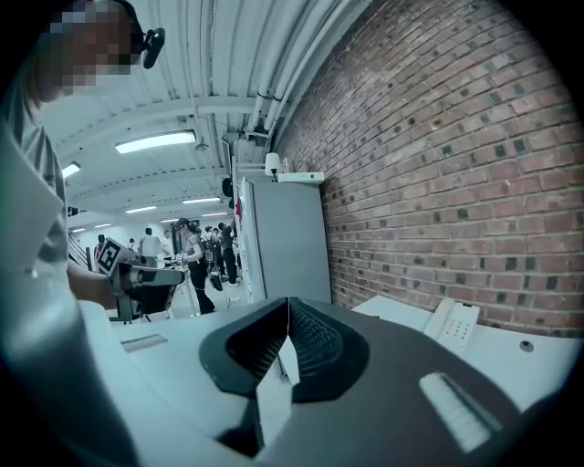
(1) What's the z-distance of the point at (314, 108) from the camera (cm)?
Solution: 96.7 cm
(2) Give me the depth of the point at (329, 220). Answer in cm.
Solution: 103.6 cm
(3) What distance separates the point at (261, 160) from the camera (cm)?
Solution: 232.0 cm
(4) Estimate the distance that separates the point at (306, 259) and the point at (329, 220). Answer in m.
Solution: 0.358 m
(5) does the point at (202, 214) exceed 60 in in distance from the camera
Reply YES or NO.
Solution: YES
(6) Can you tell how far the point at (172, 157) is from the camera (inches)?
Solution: 80.7 in
